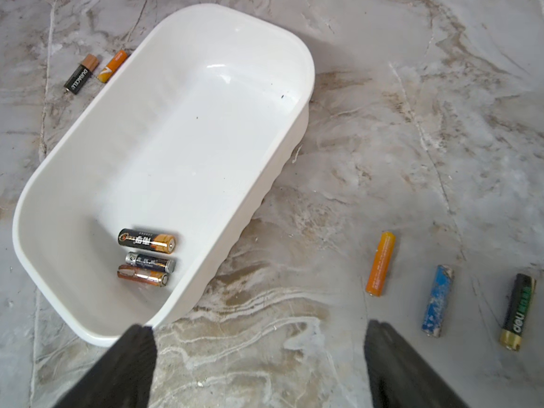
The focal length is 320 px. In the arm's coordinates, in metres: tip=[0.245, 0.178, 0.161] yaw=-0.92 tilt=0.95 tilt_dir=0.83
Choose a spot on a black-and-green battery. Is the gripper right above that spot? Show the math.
Black-and-green battery: pixel (517, 312)
Going straight down, the gripper lands at: (313, 335)
Offset right in the image: about 0.127 m
Offset up in the image: about 0.013 m
Image right, in the arm's axes = (cos(yaw), sin(yaw)) = (cos(-0.92), sin(-0.92)) = (0.606, -0.796)
Image up, in the arm's axes = (-sin(yaw), cos(yaw)) = (0.796, 0.606)
Move = offset right * image right + offset up * image up = 0.127 * (0.606, -0.796) + 0.013 * (0.796, 0.606) = (0.087, -0.093) m
Target = tip + move = (0.245, 0.178) + (0.087, -0.093) = (0.332, 0.085) m
Distance to move = sqrt(0.087^2 + (-0.093)^2) = 0.127 m
Lined up (within 0.02 m)? 0.127 >= 0.02, so no
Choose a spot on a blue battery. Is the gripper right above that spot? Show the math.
Blue battery: pixel (437, 301)
Going straight down, the gripper lands at: (313, 335)
Offset right in the image: about 0.082 m
Offset up in the image: about 0.019 m
Image right, in the arm's axes = (cos(yaw), sin(yaw)) = (cos(-0.92), sin(-0.92)) = (0.606, -0.796)
Image up, in the arm's axes = (-sin(yaw), cos(yaw)) = (0.796, 0.606)
Move = offset right * image right + offset up * image up = 0.082 * (0.606, -0.796) + 0.019 * (0.796, 0.606) = (0.065, -0.054) m
Target = tip + move = (0.245, 0.178) + (0.065, -0.054) = (0.310, 0.124) m
Distance to move = sqrt(0.065^2 + (-0.054)^2) = 0.085 m
Lined up (within 0.02 m)? 0.085 >= 0.02, so no
